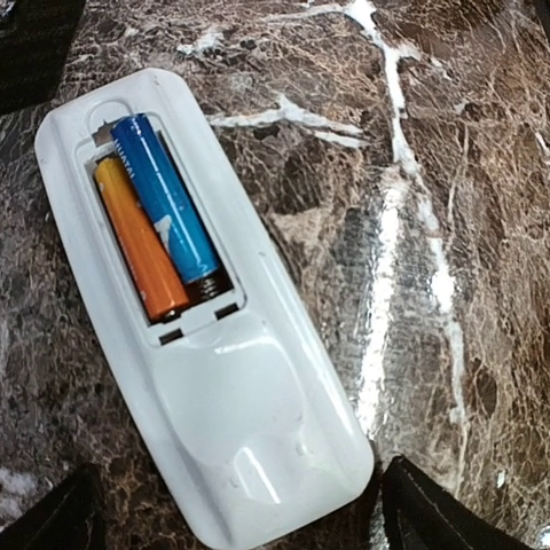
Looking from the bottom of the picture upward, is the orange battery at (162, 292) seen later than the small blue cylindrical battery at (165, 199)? no
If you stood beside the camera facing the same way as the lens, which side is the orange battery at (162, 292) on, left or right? left
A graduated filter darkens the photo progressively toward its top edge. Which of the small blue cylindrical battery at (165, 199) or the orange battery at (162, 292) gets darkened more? the small blue cylindrical battery
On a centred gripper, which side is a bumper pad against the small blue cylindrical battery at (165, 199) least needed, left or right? right
